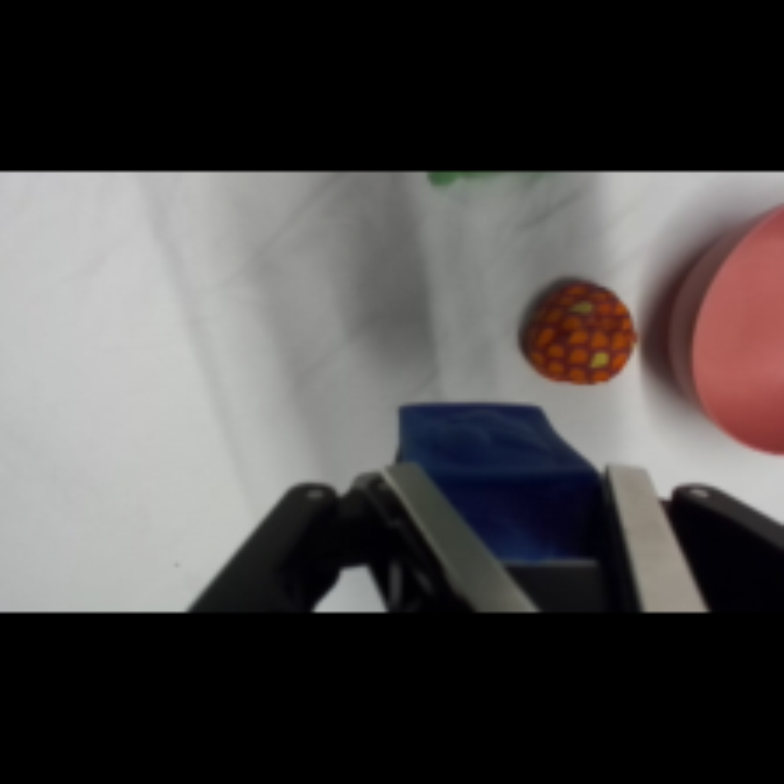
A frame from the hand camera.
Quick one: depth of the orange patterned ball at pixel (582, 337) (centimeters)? Approx. 27.7 cm
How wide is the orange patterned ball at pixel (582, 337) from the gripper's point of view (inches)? Approx. 2.6 in
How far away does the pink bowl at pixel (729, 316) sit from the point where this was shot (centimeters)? Approx. 32.5 cm
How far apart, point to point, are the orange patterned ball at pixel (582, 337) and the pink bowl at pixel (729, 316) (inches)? Approx. 5.7 in
